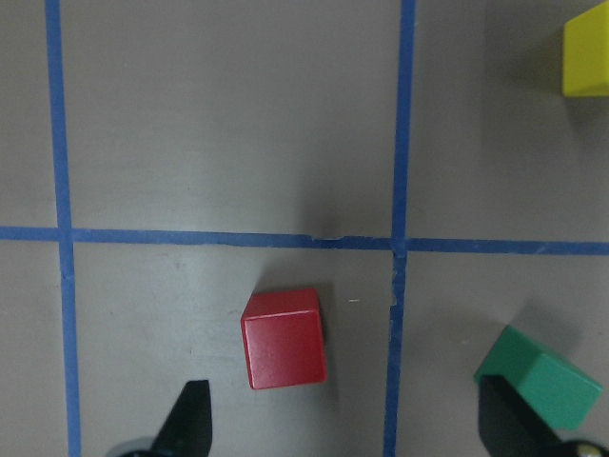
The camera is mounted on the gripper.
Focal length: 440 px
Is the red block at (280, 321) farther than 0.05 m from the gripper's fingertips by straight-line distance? yes
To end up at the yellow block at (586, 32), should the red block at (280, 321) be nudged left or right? right
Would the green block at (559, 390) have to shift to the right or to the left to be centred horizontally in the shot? left
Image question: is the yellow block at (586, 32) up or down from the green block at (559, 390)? up
